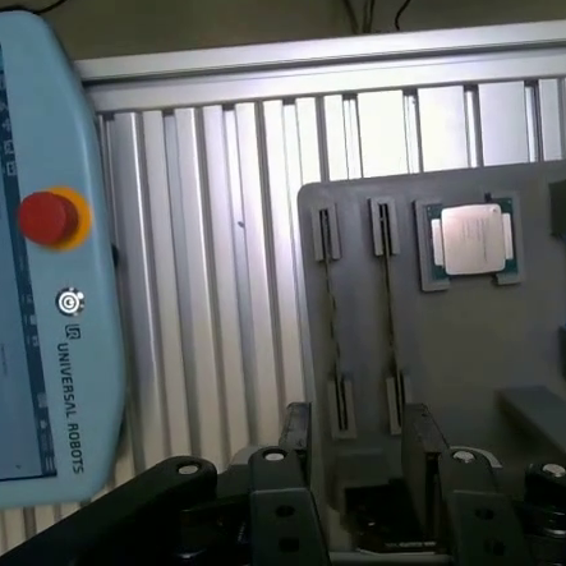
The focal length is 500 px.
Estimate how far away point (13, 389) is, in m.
0.305
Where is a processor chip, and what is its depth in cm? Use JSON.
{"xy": [470, 240], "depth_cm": 31.0}
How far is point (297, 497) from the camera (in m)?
0.088
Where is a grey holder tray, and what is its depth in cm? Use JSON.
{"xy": [459, 362], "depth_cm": 32.5}
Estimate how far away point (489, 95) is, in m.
0.328
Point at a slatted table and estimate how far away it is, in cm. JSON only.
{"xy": [230, 207], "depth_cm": 33.6}
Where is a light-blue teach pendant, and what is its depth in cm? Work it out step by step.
Location: (0, 272)
Endpoints: (17, 12), (17, 506)
Size in pixels = 506 − 12 = 494 px
Real size ≈ 29.6 cm
Depth = focal length × real size / size in pixels = 500 × 29.6 / 494 = 30.0 cm
